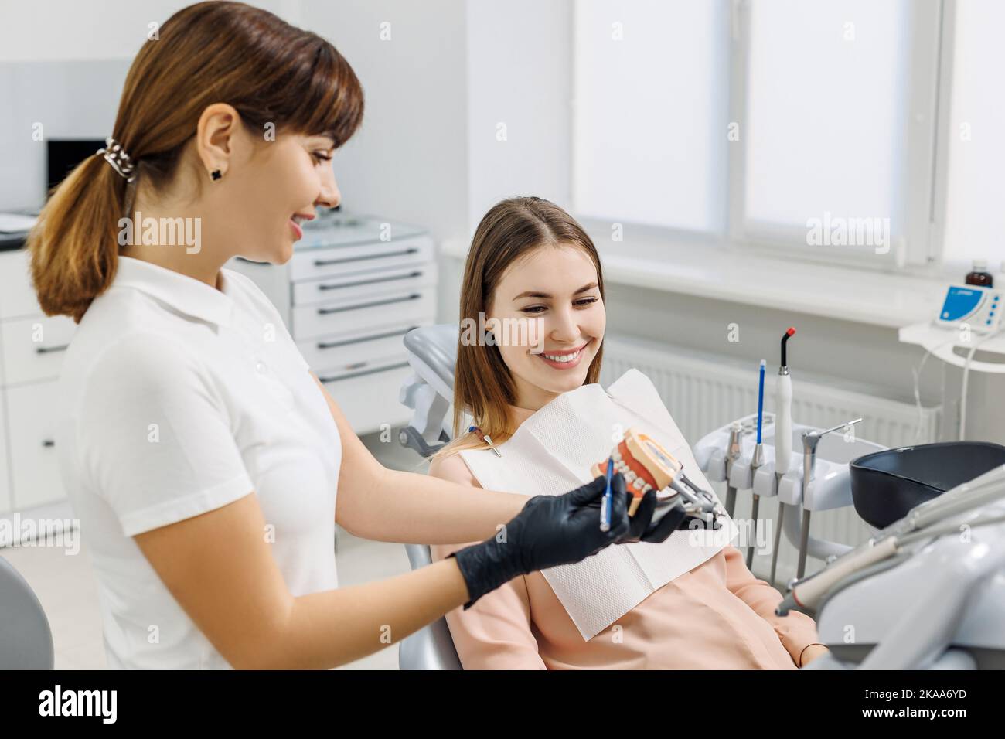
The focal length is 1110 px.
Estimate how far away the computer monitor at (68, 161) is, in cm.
362.9
